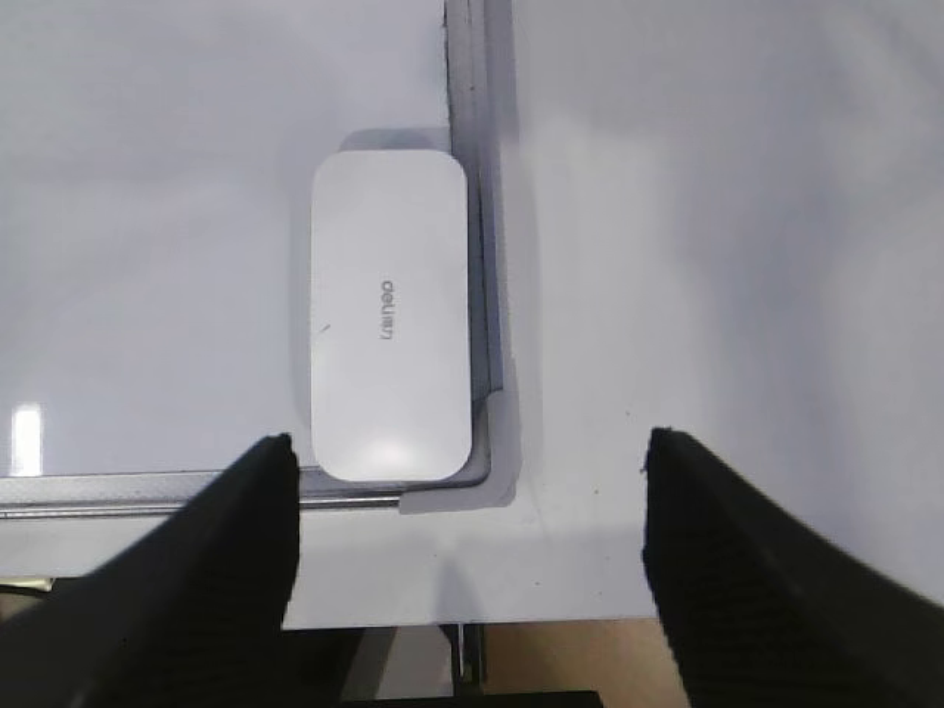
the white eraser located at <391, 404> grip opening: 59 mm
